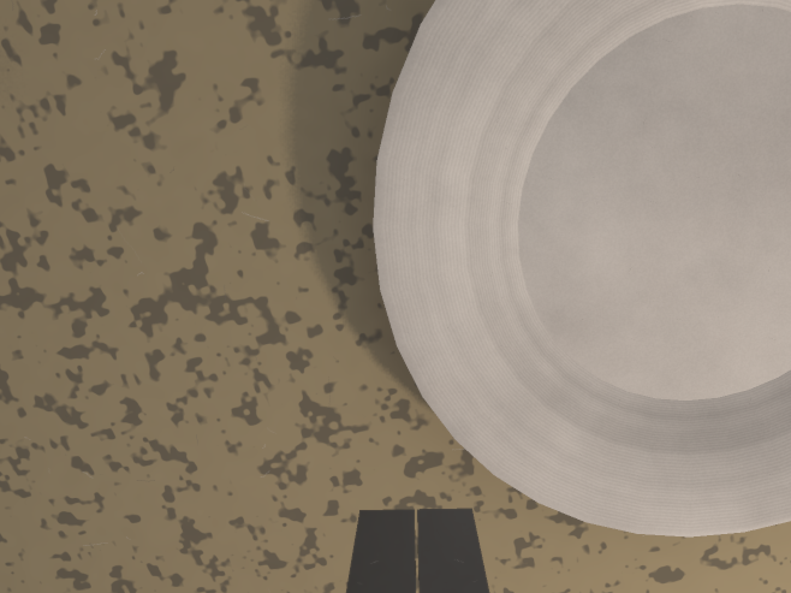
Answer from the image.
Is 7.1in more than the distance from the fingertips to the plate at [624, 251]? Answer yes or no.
yes
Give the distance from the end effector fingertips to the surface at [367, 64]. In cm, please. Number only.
14.8
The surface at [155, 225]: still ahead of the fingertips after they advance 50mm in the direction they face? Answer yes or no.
yes
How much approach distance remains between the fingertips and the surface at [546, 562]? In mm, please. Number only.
84
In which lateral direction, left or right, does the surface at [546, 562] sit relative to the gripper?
right
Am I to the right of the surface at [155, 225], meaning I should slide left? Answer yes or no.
yes
